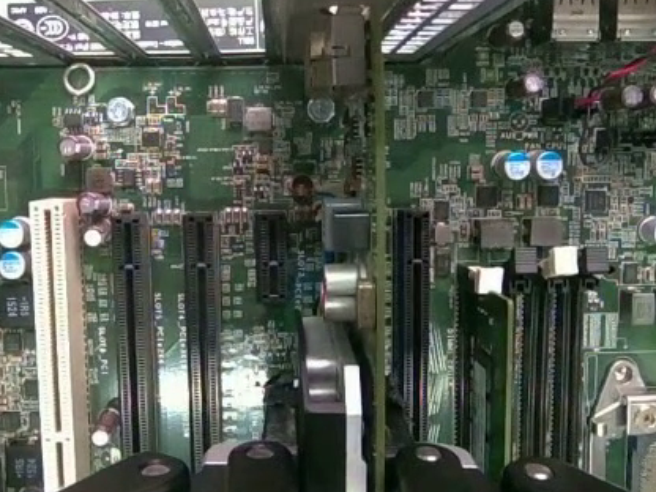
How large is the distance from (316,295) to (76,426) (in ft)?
0.26

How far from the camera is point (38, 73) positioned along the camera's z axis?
17.1 centimetres

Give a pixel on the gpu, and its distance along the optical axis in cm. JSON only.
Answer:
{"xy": [331, 407], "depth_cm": 12.1}

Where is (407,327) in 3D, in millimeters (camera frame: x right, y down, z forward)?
(23, 24, 185)

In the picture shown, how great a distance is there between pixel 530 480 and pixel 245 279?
0.10m

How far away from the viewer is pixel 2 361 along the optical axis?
7.10 inches

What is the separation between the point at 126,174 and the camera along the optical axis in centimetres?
17.7

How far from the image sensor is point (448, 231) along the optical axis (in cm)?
18.7

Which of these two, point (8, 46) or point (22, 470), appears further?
point (22, 470)

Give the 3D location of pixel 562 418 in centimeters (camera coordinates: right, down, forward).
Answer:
(7.1, 5.3, 19.6)

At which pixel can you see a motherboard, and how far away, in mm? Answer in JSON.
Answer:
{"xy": [581, 219], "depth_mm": 191}

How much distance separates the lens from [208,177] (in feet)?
0.59

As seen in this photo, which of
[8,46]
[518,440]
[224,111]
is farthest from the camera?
[518,440]

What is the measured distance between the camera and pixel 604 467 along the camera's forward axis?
20.1cm

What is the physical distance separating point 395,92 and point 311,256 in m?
0.05

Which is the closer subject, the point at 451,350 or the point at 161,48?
the point at 161,48

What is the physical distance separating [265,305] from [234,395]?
0.096 ft

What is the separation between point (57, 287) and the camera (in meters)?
0.17

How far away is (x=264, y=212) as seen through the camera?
0.590 ft
